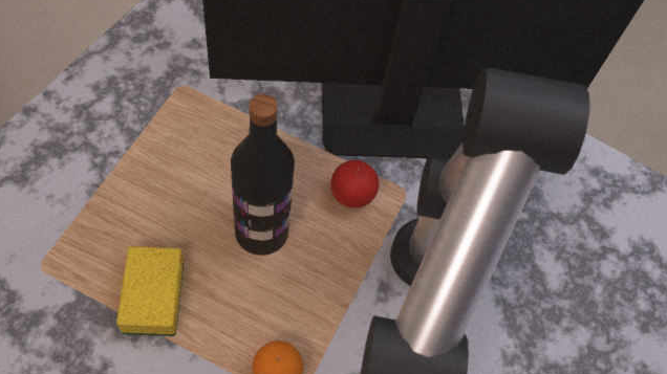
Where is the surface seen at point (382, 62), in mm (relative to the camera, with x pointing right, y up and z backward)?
(69, 176, -1047)

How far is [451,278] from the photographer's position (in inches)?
23.83

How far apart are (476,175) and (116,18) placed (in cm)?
183.5

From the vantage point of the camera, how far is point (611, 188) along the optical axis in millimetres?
1127

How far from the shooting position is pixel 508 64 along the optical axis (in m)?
1.06

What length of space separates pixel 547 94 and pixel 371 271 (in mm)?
496

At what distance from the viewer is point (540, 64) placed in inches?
41.63

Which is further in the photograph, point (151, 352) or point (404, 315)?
point (151, 352)

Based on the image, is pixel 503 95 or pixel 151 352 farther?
pixel 151 352

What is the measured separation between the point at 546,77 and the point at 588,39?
0.09m

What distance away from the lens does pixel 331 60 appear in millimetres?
1041

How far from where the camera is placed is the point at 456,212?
0.61m

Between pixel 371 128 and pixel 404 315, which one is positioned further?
pixel 371 128

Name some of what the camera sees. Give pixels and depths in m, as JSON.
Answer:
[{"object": "monitor", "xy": [418, 16], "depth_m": 0.928}, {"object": "bottle", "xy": [262, 181], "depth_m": 0.852}, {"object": "sponge", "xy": [151, 291], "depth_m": 0.937}]

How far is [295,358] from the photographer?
900 mm

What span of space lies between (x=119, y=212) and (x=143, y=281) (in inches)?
5.38

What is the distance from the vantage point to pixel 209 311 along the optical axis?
3.193 feet

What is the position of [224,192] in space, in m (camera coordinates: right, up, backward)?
(-0.157, -0.008, -1.063)
